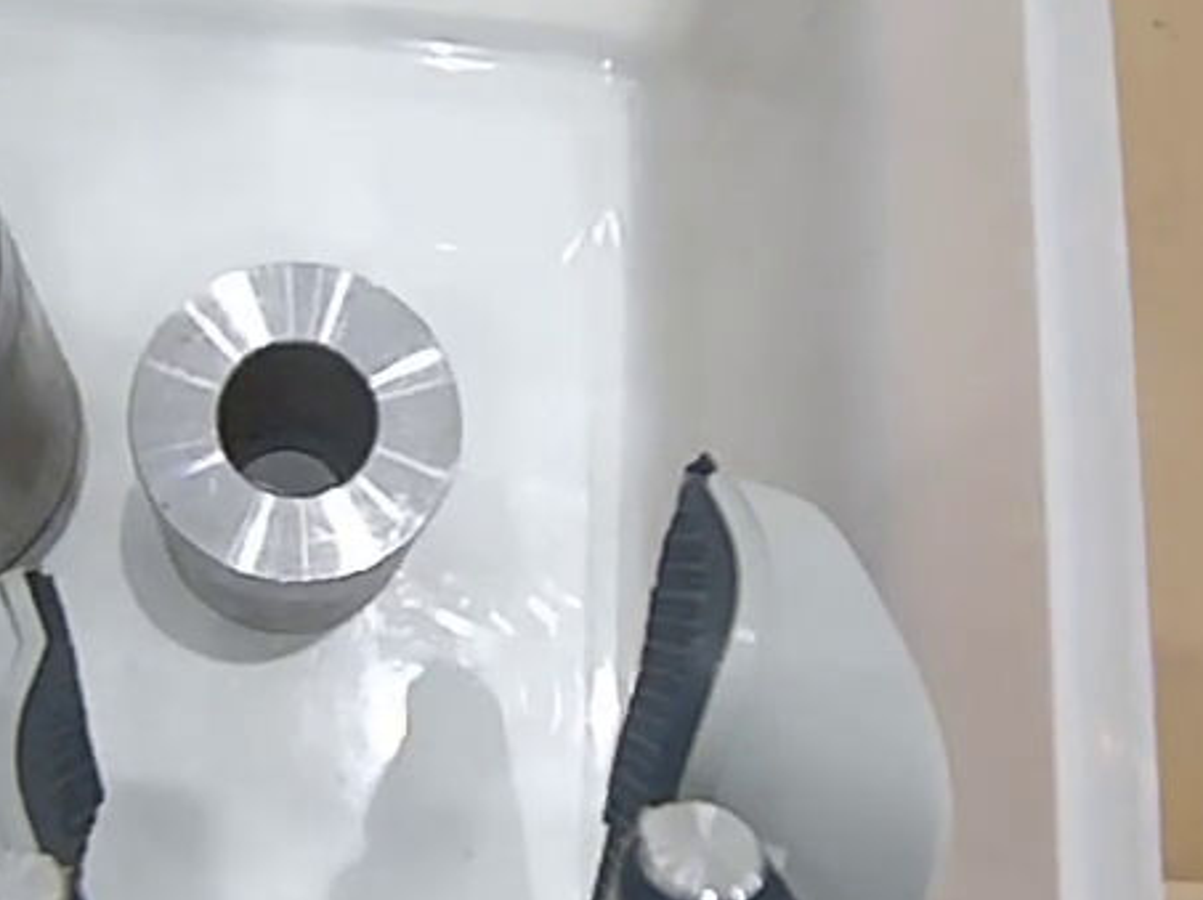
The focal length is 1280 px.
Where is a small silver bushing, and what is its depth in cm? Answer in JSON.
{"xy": [298, 428], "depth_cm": 16.2}
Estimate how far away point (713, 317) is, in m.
0.192
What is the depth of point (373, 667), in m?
0.195
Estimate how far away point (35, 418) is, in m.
0.157
